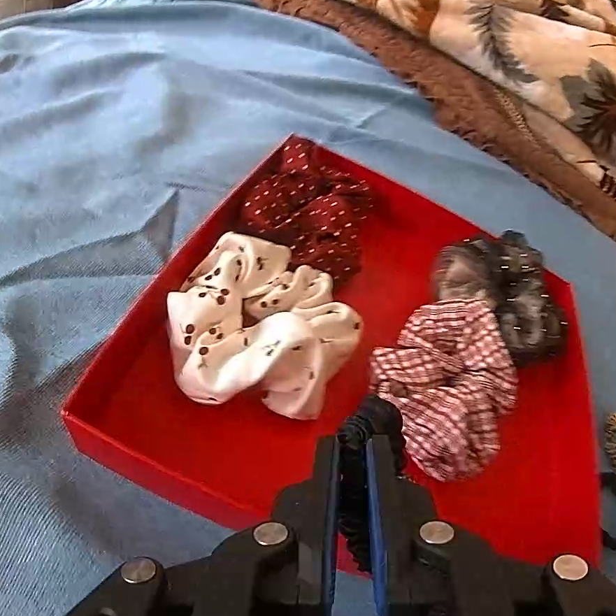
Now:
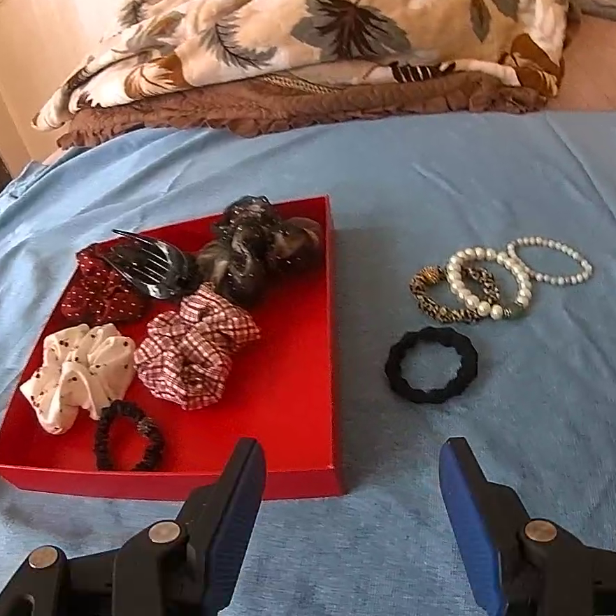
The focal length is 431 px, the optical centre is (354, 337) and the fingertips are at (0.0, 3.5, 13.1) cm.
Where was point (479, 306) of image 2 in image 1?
out of view
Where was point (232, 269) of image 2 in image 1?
[509, 321]
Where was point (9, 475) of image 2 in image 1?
[90, 444]
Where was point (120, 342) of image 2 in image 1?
[351, 320]
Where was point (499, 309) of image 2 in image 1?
out of view
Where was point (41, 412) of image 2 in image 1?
[202, 364]
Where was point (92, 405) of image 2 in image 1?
[301, 396]
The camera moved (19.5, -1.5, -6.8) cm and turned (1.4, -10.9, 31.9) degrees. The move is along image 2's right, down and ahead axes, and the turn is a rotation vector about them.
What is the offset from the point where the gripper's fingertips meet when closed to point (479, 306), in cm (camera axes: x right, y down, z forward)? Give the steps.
Same point in image 1: out of view, so can't triangulate
Depth by eye ≈ 26.9 cm
Right of the camera ≈ 8.0 cm
Down from the camera ≈ -2.0 cm
Offset = (right, down, depth) − fingertips = (8.0, -2.0, 26.9) − (0.0, 3.5, 13.1) = (8.0, -5.5, 13.8) cm
Would closing now pinch that exact spot? no
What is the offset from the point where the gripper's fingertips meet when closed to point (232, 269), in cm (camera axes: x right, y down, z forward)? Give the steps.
Same point in image 1: (509, 321)
Lens distortion: small
Without the rotation = (509, 321) rotated by (-1.4, 10.9, -31.9) degrees = (572, 220)
Shift in x = 572 − 232 = 340 px
Pixels from centre = 572 − 354 = 218 px
Depth = (focal length × move right − pixels from centre × move ahead) / shift = (431 × 19.5 − 218 × (-6.8)) / 340 = (8404.5 − (-1482.4)) / 340 = 9886.9 / 340 = 29.1 cm
Right of the camera ≈ -8.6 cm
Down from the camera ≈ -4.7 cm
Offset = (right, down, depth) − fingertips = (-8.6, -4.7, 29.1) − (0.0, 3.5, 13.1) = (-8.6, -8.2, 16.0) cm
Would closing now pinch that exact spot? no
